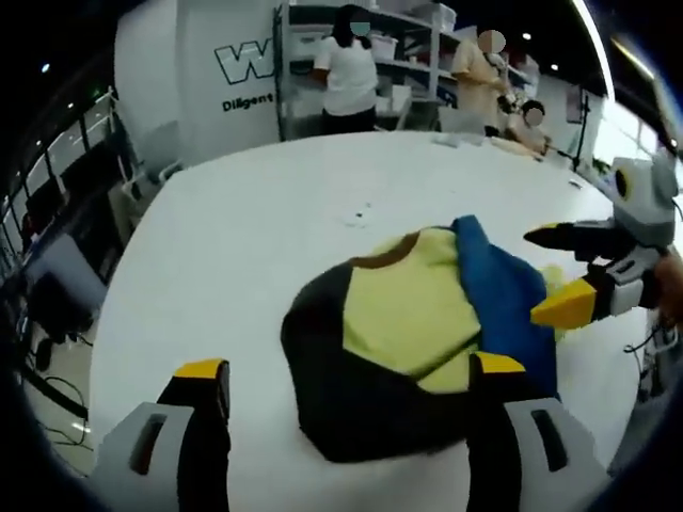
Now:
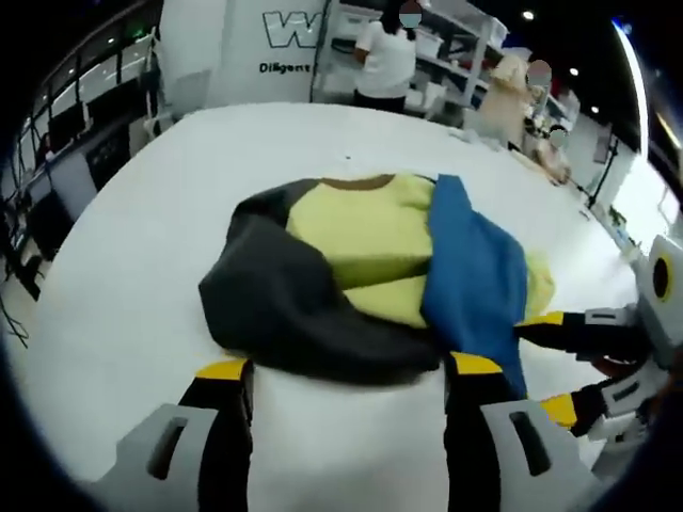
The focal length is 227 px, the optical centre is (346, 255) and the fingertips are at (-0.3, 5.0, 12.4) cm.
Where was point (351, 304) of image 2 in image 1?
[428, 392]
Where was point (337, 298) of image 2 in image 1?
[417, 392]
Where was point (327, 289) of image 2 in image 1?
[409, 392]
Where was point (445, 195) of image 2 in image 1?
[468, 243]
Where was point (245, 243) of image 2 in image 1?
[324, 374]
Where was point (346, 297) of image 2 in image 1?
[422, 388]
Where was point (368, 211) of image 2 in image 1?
[408, 288]
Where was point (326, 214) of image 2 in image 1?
[373, 309]
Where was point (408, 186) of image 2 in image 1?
[433, 244]
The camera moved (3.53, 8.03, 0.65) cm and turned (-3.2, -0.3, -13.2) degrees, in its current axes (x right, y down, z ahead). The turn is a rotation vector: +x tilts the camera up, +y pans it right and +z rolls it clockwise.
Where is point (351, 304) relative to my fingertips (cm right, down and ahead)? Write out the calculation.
Match in image 1: (428, 392)
Lens distortion: too large to triangulate
Estimated depth ≈ 15.0 cm
Right of the camera = (x - centre x) × depth / focal length = (351 - 346) × 15.0 / 227 = 0.3 cm
Down from the camera = (y - centre y) × depth / focal length = (304 - 255) × 15.0 / 227 = 3.2 cm
From the fingertips = (right, down, depth) - fingertips = (0.3, 3.2, 15.0) - (-0.3, 5.0, 12.4) = (0.6, -1.8, 2.6) cm
Between the fingers? no
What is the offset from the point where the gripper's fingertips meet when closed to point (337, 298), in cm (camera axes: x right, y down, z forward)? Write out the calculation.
Match in image 1: (417, 392)
Lens distortion: too large to triangulate
Estimated depth ≈ 14.1 cm
Right of the camera = (x - centre x) × depth / focal length = (337 - 346) × 14.1 / 227 = -0.6 cm
Down from the camera = (y - centre y) × depth / focal length = (298 - 255) × 14.1 / 227 = 2.7 cm
From the fingertips = (right, down, depth) - fingertips = (-0.6, 2.7, 14.1) - (-0.3, 5.0, 12.4) = (-0.3, -2.3, 1.7) cm
Between the fingers? no
